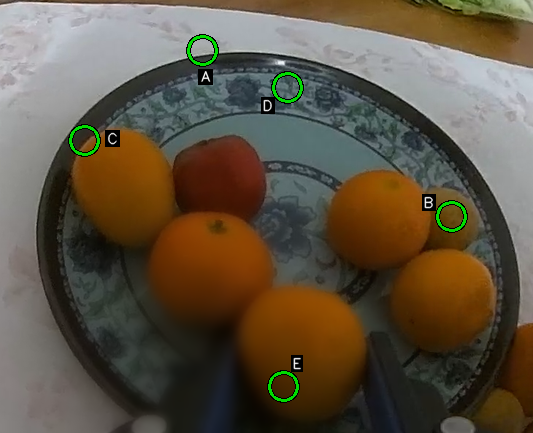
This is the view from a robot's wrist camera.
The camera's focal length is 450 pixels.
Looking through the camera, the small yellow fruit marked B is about 15.2 cm away.
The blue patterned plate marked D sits 20.4 cm from the camera.
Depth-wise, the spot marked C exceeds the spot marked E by 5.0 cm.
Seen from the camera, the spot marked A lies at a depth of 23.4 cm.
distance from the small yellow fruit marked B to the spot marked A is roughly 16.0 cm
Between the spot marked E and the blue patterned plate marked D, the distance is 14.4 cm.
